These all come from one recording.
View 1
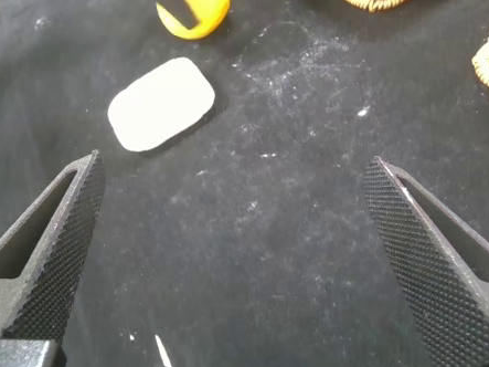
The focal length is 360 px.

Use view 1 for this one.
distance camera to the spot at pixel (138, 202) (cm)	27.0
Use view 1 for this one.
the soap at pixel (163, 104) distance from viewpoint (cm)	29.6
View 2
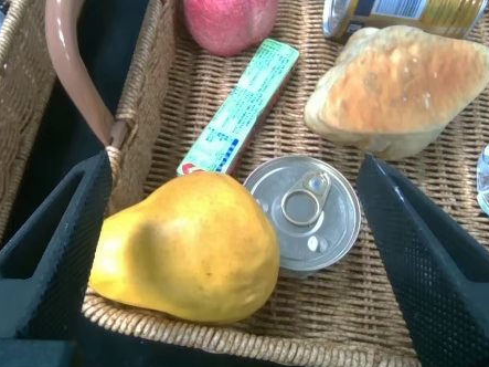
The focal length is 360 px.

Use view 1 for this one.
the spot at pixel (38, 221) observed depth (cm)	9.1
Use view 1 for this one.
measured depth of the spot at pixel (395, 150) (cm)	24.6
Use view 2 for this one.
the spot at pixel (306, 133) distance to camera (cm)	26.9
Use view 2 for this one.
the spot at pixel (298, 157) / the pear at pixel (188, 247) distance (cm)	9.7
